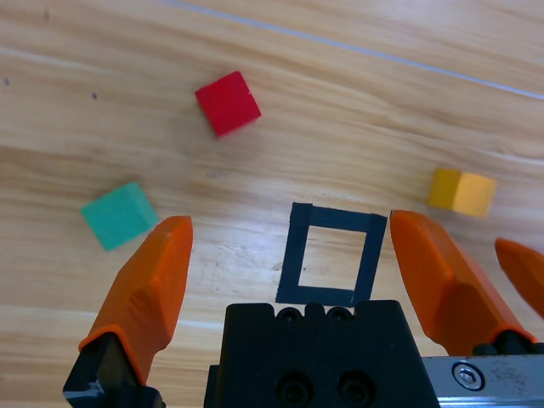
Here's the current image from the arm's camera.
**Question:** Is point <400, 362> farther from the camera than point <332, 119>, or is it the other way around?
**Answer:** Point <332, 119>.

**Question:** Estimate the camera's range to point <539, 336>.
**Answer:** About 40.2 centimetres.

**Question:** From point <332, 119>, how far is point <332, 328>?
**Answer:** About 27.7 centimetres.

